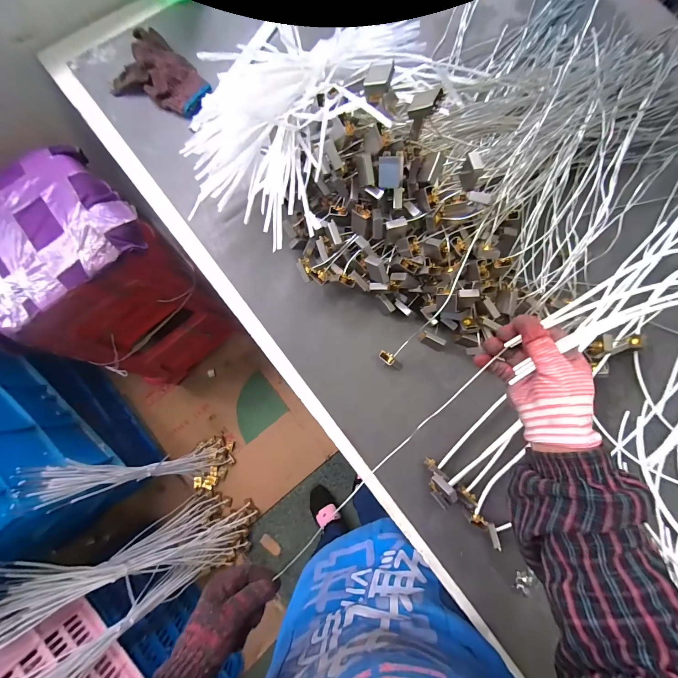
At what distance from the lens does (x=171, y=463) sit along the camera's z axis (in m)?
0.85

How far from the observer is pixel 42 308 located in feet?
1.77

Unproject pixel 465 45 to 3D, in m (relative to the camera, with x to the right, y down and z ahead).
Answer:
(0.238, -0.552, 0.558)

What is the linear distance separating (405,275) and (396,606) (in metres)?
0.50

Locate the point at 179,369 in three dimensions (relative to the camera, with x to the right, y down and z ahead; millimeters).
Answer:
(-551, 107, 1028)

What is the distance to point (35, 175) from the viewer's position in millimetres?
559

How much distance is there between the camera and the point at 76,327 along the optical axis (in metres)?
0.63

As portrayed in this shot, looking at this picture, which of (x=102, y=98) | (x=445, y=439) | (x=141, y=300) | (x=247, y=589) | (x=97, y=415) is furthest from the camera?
(x=97, y=415)

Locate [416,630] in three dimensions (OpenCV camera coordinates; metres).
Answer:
(0.104, 0.390, 0.398)

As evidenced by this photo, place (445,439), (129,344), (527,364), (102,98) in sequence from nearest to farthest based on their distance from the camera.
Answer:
(527,364), (445,439), (102,98), (129,344)

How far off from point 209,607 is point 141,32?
0.86 m

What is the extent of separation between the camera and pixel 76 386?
1.01 meters

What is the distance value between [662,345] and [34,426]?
126.7 cm

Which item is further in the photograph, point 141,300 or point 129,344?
point 129,344

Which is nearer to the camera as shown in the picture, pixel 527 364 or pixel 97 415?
pixel 527 364

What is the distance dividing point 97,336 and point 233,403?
568mm

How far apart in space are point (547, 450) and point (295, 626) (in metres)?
0.52

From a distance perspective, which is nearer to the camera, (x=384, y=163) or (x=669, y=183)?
(x=384, y=163)

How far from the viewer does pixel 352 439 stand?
1.502ft

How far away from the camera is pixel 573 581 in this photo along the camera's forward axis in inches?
10.41

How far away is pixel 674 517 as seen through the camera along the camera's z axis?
442 mm

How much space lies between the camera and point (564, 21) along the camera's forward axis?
56.9 centimetres

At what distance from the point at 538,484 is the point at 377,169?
37.6 cm
